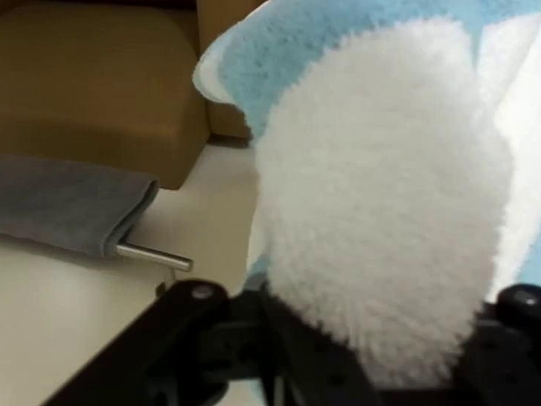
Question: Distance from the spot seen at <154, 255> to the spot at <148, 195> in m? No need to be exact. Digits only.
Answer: 0.12

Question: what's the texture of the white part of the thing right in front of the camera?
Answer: soft and fluffy

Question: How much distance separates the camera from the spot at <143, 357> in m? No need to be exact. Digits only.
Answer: 0.10

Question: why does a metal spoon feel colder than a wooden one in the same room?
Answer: Metal conducts heat away from your hand faster than wood does.

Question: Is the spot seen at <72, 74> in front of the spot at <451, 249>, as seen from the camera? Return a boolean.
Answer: false

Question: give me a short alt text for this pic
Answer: Gripper view of fuzzy blue-and-white fabric

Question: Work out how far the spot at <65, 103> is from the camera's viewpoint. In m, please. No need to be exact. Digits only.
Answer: 0.99

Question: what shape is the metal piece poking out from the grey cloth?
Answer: It's a thin, straight rod.

